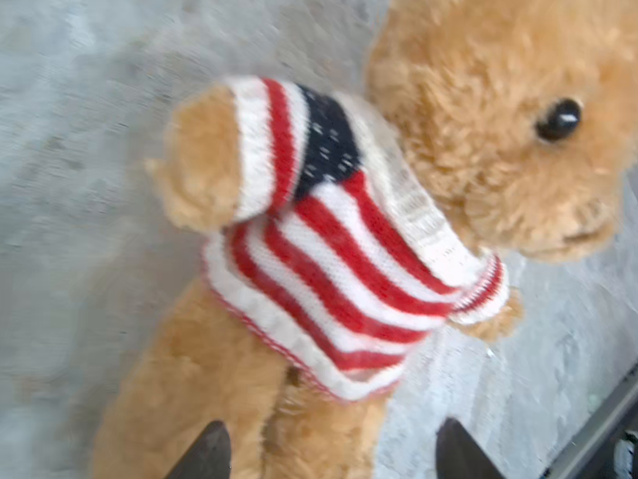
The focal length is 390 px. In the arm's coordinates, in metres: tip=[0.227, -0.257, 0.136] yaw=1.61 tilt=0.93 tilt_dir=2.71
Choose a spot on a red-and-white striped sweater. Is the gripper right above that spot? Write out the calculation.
Red-and-white striped sweater: at (336, 278)
Spot straight below the gripper: (244, 415)
Error right in the picture ≈ 0.017 m
Error up in the picture ≈ 0.041 m
Picture right, in the arm's axes = (cos(yaw), sin(yaw)) = (cos(1.61), sin(1.61)) = (-0.039, 0.999)
Picture up, in the arm's axes = (-sin(yaw), cos(yaw)) = (-0.999, -0.039)
Move = error right · picture right + error up · picture up = 0.017 · (-0.039, 0.999) + 0.041 · (-0.999, -0.039) = (-0.042, 0.015) m
New position = tip + move = (0.227, -0.257) + (-0.042, 0.015) = (0.185, -0.242) m
Distance to move = √((-0.042)² + 0.015²) = 0.045 m
Lined up (within 0.02 m)? 0.045 ≥ 0.02, so no
